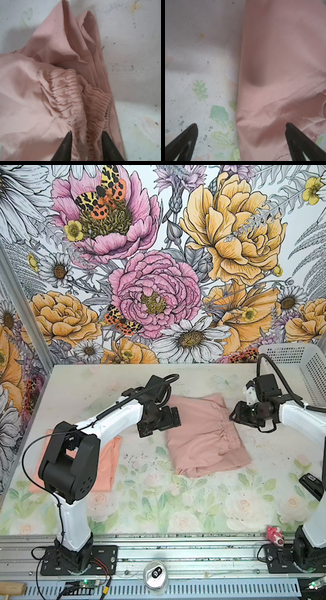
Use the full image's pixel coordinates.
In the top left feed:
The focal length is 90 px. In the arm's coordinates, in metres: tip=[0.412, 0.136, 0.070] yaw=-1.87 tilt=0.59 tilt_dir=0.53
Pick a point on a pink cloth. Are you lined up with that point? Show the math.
Pink cloth: at (16, 90)
Where the gripper would land: (88, 133)
Offset right in the image ≈ -0.078 m
Offset up in the image ≈ 0.044 m
Image right, in the arm's axes = (cos(yaw), sin(yaw)) = (cos(-1.87), sin(-1.87)) = (-0.295, -0.956)
Image up, in the arm's axes = (-sin(yaw), cos(yaw)) = (0.956, -0.295)
Move = offset right * image right + offset up * image up = -0.078 * (-0.295, -0.956) + 0.044 * (0.956, -0.295) = (0.065, 0.062) m
Goal = tip + move = (0.412, 0.136) + (0.065, 0.062) = (0.477, 0.198) m
Length of the move = sqrt(0.065^2 + 0.062^2) = 0.090 m
Lined up (within 0.02 m)? 0.090 >= 0.02, so no
